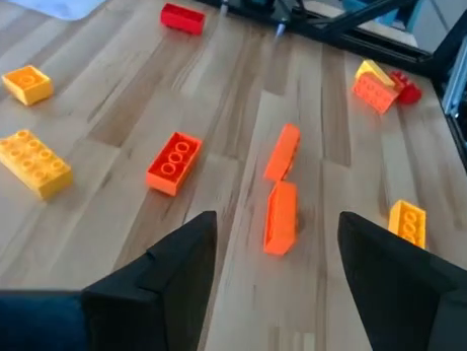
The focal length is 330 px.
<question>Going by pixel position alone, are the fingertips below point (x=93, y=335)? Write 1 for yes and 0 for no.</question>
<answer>0</answer>
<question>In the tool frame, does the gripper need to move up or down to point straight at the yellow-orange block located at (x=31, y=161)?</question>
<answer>down</answer>
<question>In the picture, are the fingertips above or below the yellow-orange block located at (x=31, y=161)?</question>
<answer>below</answer>
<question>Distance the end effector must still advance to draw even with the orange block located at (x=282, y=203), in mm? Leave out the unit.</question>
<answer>190</answer>
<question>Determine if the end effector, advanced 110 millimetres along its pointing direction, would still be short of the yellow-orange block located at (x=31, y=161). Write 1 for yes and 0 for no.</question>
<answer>1</answer>
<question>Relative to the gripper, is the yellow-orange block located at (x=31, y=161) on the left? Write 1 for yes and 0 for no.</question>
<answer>1</answer>
